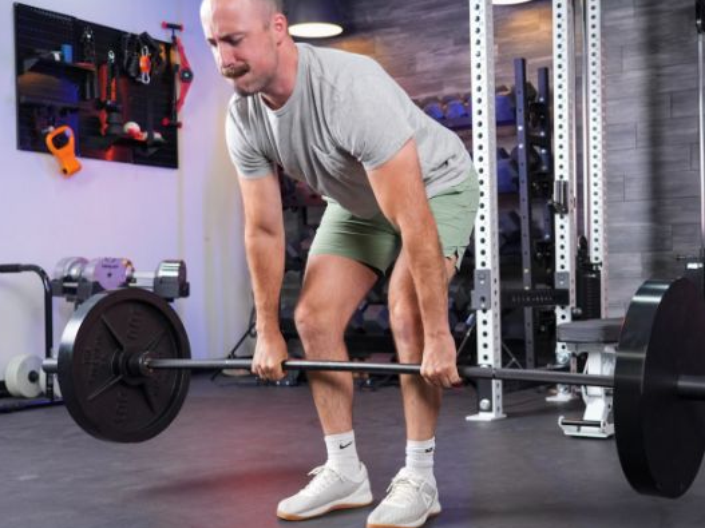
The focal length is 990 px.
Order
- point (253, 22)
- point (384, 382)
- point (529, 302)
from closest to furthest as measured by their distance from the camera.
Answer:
point (253, 22), point (529, 302), point (384, 382)

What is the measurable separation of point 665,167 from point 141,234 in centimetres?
309

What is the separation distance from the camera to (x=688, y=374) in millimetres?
1648

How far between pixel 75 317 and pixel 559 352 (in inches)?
113

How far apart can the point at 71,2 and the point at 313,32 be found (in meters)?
1.41

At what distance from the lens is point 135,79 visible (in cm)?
596

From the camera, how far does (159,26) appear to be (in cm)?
623

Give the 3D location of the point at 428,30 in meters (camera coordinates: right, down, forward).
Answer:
(0.48, -1.46, 6.17)

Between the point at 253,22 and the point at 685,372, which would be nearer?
the point at 685,372

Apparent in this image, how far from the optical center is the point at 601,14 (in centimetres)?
510

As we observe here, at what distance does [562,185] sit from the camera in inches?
185

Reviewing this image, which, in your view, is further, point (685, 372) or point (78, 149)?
point (78, 149)

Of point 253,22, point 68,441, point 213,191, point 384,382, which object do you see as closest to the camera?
point 253,22

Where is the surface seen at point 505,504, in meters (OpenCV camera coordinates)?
(0.39, 0.61, 2.46)

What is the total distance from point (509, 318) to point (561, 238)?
104cm

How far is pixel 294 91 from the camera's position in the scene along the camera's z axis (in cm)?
208

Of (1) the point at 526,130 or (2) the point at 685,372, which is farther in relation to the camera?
(1) the point at 526,130

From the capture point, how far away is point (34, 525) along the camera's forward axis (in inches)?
94.9

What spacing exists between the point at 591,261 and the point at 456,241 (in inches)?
102

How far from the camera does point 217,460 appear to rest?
3249mm

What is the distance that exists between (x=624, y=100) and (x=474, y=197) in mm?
3257

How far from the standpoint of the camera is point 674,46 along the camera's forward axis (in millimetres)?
5198

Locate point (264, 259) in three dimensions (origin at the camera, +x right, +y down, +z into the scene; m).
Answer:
(-0.20, -0.01, 2.29)
